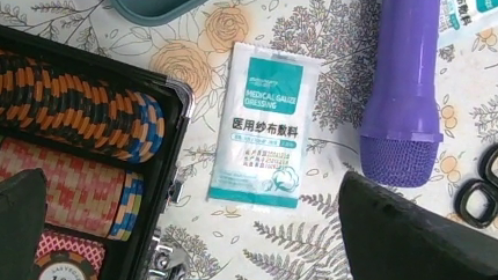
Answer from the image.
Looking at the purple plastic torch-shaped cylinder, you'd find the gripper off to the left in this shot.
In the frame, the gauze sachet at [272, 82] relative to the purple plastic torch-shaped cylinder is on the left.
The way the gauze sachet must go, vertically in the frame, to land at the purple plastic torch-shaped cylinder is down.
